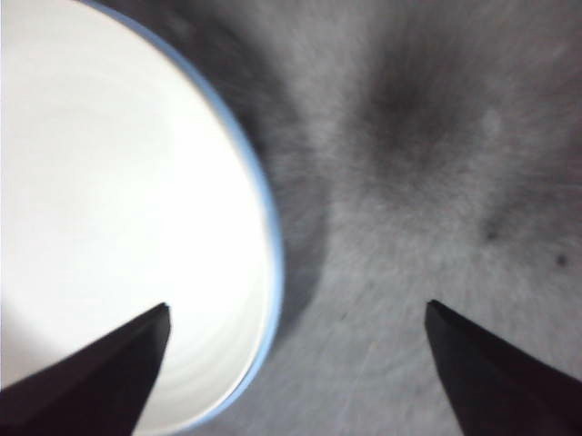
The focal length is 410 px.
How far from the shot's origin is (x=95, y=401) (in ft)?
0.282

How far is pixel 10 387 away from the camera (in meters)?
0.078

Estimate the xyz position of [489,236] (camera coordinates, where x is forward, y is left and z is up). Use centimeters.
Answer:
(14.6, -6.8, -0.7)

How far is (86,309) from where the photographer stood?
219 millimetres

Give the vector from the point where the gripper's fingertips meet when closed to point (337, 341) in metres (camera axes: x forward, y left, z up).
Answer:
(0.058, -0.016, -0.026)

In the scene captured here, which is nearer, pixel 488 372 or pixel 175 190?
pixel 488 372

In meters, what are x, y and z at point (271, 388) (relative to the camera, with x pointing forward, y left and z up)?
(0.202, 0.013, -0.085)

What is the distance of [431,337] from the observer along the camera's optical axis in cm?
11.9

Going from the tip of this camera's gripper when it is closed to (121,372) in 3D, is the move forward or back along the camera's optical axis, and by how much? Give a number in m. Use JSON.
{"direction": "back", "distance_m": 0.028}

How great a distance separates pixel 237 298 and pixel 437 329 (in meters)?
0.093

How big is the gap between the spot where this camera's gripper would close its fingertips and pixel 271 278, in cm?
3.7

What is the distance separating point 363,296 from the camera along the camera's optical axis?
0.170 meters

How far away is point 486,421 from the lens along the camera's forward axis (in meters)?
0.092

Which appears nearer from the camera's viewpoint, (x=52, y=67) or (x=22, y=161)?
(x=52, y=67)

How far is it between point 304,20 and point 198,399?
0.558 ft

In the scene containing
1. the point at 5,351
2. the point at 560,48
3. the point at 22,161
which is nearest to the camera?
the point at 560,48

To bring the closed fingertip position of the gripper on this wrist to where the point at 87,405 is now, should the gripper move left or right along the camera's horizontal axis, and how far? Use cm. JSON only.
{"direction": "left", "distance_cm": 4.4}

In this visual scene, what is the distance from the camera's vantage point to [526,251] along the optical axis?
0.143 meters

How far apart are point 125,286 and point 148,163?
0.067 m

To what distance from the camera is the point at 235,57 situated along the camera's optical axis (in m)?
0.159

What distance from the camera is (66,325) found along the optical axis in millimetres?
228

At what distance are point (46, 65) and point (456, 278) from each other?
18.7 centimetres

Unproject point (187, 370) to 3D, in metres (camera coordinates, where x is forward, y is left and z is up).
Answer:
(0.202, 0.054, -0.075)

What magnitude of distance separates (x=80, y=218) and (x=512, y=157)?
0.189 m

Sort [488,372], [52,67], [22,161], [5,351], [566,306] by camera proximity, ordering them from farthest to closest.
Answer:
[5,351] > [22,161] > [52,67] > [566,306] > [488,372]

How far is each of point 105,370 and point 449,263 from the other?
0.391 feet

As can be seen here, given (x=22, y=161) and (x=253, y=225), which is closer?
(x=253, y=225)
